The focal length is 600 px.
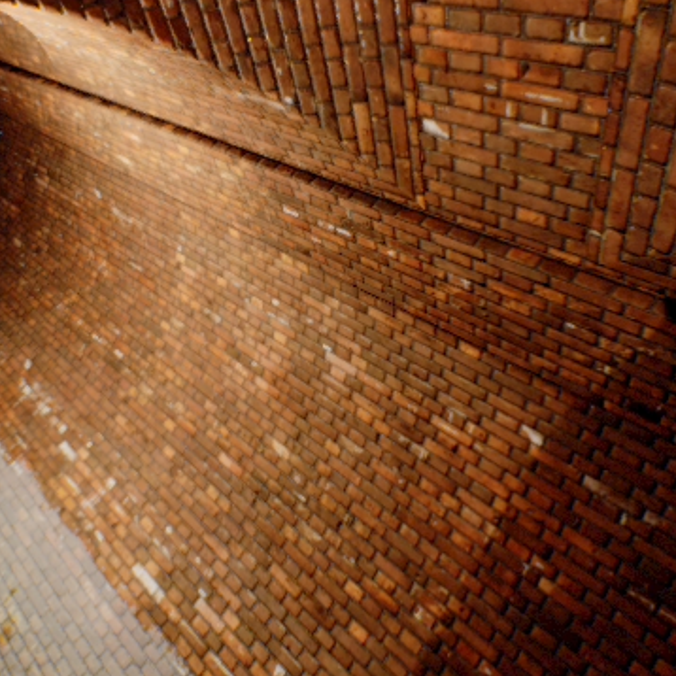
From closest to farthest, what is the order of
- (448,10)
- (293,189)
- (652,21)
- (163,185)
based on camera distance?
(652,21), (448,10), (293,189), (163,185)

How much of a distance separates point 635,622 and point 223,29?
12.6 ft

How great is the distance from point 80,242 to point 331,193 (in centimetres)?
445

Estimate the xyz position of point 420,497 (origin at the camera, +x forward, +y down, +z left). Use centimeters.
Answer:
(453, 106, -52)

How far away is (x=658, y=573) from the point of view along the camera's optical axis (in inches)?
148

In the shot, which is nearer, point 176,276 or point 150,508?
point 150,508

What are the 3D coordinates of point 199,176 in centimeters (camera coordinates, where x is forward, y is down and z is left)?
(449, -127, 109)

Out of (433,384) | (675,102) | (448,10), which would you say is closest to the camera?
(675,102)

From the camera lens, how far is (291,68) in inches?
111

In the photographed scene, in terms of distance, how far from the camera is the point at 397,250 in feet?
11.5

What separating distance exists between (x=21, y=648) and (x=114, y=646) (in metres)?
0.81

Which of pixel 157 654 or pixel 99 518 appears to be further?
pixel 99 518

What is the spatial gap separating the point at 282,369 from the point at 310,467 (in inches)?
31.5

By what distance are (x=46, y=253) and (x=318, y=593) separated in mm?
5152

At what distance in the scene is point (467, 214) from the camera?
3115 millimetres

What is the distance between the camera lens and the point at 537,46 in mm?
2216

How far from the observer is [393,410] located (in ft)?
15.0

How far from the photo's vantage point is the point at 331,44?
267 cm

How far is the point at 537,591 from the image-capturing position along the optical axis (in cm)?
414

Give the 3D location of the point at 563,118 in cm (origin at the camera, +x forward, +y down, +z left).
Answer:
(238, -86, -86)

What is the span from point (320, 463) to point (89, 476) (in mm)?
2342

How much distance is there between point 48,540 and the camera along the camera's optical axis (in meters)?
5.41

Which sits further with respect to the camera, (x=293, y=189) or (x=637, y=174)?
(x=293, y=189)
